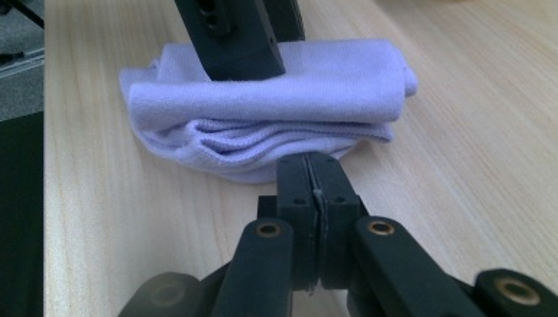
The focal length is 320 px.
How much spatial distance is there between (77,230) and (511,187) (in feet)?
0.519

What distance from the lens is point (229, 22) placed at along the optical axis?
89 millimetres

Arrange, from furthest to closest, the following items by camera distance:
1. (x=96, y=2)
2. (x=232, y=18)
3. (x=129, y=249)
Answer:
(x=96, y=2), (x=129, y=249), (x=232, y=18)

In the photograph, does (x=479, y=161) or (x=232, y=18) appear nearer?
(x=232, y=18)

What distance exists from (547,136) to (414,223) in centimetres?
6.6

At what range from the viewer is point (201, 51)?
0.320ft

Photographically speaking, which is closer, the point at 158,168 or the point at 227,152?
the point at 227,152

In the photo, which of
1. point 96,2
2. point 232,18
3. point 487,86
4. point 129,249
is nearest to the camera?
point 232,18

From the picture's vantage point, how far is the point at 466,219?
4.21 inches

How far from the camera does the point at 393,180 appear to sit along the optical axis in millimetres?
116

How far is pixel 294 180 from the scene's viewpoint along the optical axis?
79 millimetres

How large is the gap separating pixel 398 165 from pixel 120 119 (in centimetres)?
11.9

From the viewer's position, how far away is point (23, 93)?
891mm

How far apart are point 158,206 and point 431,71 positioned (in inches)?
5.08

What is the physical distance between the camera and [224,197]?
117 mm

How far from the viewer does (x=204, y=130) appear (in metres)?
0.100

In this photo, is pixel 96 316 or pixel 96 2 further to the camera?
pixel 96 2

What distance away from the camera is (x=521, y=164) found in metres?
0.116

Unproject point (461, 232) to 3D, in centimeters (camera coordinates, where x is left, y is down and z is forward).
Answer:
(-6.1, 2.5, 10.5)

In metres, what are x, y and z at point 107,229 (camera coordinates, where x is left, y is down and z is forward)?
(0.063, 0.026, 0.114)

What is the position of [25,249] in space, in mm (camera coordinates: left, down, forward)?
(159, 57, 194)

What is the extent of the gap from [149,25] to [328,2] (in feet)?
0.322
